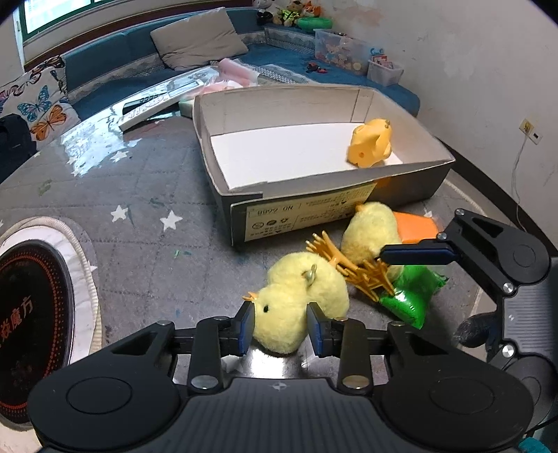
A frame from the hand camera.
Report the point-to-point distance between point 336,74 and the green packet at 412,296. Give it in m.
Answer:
Close to 1.577m.
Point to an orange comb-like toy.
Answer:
352,268
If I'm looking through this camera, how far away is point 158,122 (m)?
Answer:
Its depth is about 0.350m.
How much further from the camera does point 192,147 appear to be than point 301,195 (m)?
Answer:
Roughly 0.128m farther from the camera.
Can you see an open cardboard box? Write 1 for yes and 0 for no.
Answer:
1
